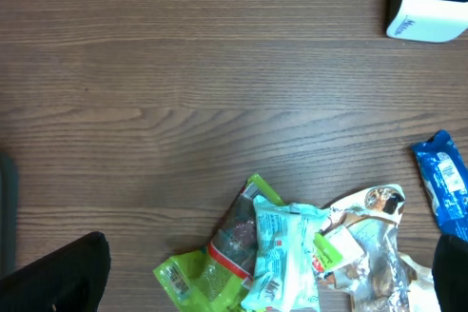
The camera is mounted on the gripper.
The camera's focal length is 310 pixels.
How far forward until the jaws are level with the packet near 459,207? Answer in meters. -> 0.22 m
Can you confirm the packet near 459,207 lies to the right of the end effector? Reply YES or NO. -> YES
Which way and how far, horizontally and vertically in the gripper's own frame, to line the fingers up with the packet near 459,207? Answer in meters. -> right: 0.23 m and down: 0.16 m
